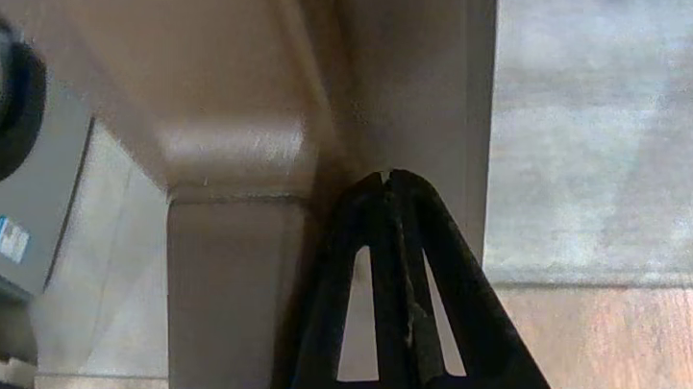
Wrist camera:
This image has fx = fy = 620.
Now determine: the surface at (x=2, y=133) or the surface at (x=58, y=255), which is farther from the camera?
surface at (x=58, y=255)
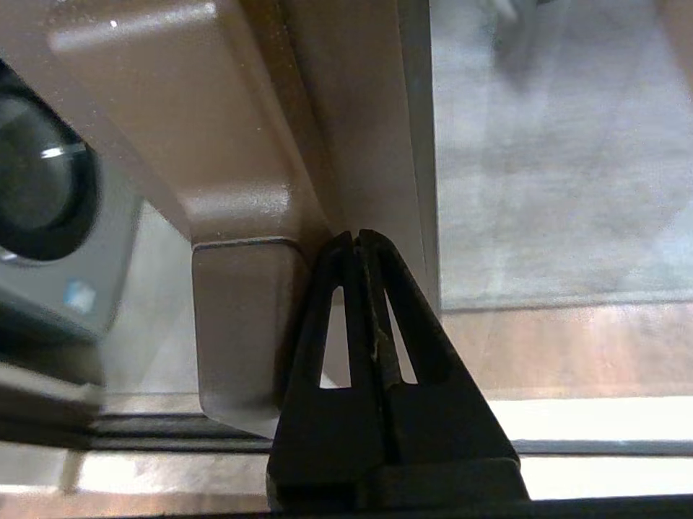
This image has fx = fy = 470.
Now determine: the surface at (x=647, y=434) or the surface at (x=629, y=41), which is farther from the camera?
surface at (x=629, y=41)
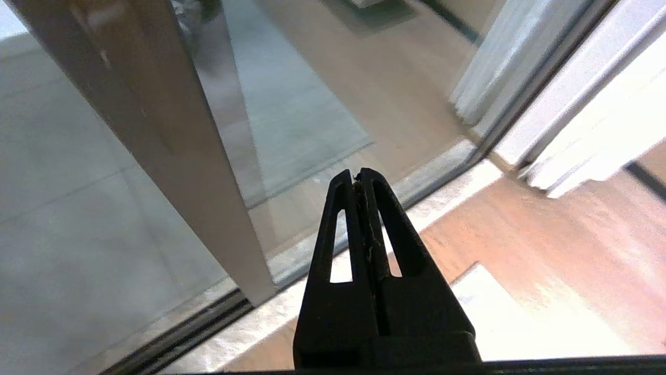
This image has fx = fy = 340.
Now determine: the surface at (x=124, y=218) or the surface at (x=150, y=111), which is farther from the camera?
surface at (x=124, y=218)
